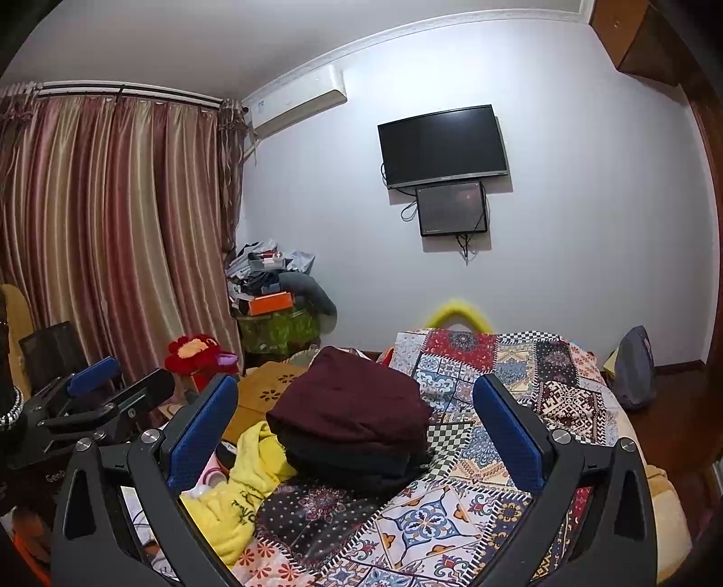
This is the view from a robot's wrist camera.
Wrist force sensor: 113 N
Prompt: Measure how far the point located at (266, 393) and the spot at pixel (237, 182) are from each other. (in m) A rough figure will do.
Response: around 1.8 m

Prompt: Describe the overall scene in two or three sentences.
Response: A bedroom has a bed covered in a colorful patchwork-patterned spread, with a stack of dark folded fabric and a yellow cloth on it. A screen and a smaller dark panel hang on the pale wall, with an air conditioner near the striped curtains on the left. Black gripper fingers with blue pads are visible in the foreground.

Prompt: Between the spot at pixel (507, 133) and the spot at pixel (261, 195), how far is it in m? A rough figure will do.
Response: around 1.9 m

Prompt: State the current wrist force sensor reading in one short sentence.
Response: The wrist force sensor reads 113 N.

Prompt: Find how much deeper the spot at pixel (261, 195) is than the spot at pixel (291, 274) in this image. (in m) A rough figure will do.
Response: around 0.3 m

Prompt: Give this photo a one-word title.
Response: Bedroom

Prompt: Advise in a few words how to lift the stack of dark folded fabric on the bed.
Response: Support from underneath, keeping it level.

